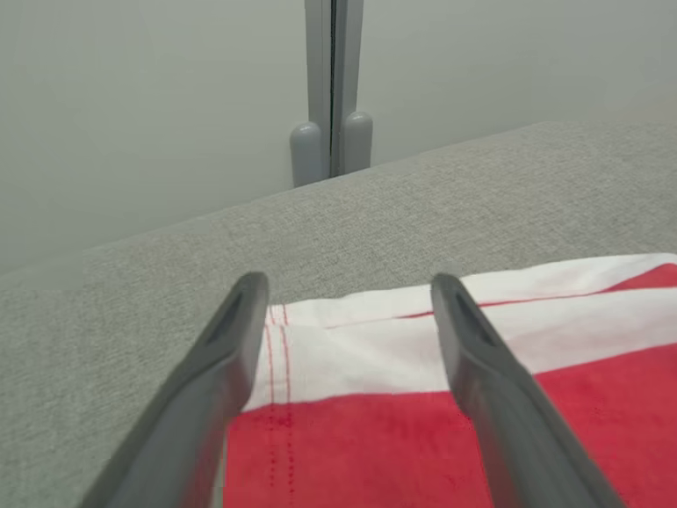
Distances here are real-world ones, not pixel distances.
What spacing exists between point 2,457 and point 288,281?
0.368 ft

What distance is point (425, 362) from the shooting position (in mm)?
150

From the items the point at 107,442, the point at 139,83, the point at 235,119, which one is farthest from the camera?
the point at 235,119

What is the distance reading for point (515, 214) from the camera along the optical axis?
21.4 cm

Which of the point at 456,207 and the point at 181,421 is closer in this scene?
the point at 181,421

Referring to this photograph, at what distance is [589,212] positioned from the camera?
215 mm

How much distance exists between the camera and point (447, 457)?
5.20 inches

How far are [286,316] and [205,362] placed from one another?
0.299 ft

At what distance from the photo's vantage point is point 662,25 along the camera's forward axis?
0.610 metres

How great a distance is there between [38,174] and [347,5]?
34.9cm

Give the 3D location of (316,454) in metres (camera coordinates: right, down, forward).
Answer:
(-0.007, 0.062, 0.134)

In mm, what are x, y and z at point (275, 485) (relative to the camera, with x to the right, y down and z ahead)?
(-19, 69, 128)

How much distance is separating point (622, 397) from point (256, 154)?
44.2cm

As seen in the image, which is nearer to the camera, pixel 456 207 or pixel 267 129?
pixel 456 207

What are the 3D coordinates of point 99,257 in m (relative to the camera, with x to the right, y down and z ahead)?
(-0.112, 0.001, 0.210)

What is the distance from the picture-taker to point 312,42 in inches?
17.64

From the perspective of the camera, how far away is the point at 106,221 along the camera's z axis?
1.607ft

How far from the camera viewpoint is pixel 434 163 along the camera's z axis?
0.255 metres

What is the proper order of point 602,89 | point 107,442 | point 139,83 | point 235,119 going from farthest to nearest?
point 602,89 → point 235,119 → point 139,83 → point 107,442

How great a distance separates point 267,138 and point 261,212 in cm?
29.4

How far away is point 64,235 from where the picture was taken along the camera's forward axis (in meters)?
0.482

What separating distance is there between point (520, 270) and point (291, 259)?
102mm
